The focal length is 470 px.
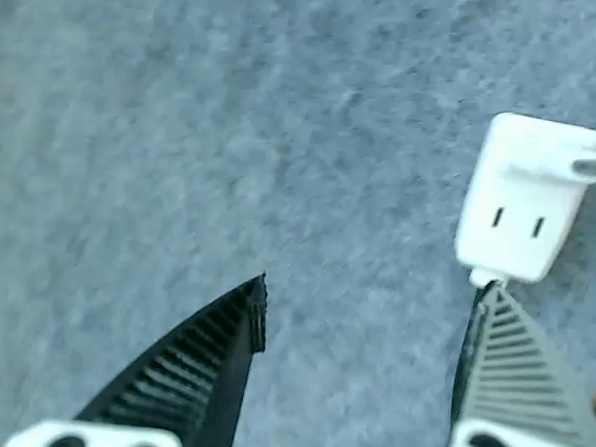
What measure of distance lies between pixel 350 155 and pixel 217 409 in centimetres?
11.2

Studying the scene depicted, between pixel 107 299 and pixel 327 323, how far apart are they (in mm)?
101

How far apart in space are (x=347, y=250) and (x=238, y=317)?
0.271ft

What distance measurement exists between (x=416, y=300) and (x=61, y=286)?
0.523 ft

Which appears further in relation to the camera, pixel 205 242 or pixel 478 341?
pixel 205 242

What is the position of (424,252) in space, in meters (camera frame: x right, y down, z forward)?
(0.048, 0.011, 0.183)

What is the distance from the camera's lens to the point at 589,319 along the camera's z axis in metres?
0.18

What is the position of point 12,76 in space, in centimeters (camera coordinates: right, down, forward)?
(-11.7, -6.0, 19.3)

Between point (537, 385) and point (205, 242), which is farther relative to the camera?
point (205, 242)

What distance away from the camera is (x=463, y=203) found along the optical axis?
0.575 feet

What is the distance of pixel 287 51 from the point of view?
0.17 metres

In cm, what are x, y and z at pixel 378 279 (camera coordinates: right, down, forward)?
(3.2, 2.2, 19.0)

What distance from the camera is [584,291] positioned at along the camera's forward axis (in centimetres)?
17.5

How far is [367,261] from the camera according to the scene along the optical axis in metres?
0.19

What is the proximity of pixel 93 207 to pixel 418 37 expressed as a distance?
14.7cm

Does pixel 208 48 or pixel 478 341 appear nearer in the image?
pixel 478 341

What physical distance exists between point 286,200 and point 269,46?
57 mm

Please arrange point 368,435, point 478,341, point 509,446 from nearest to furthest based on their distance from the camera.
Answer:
point 509,446
point 478,341
point 368,435

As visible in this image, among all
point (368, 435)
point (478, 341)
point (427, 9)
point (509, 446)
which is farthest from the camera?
point (368, 435)

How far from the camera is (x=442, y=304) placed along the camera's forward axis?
0.19 meters

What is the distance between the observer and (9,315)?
229 mm

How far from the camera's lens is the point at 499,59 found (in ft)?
0.53

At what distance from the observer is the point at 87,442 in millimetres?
73
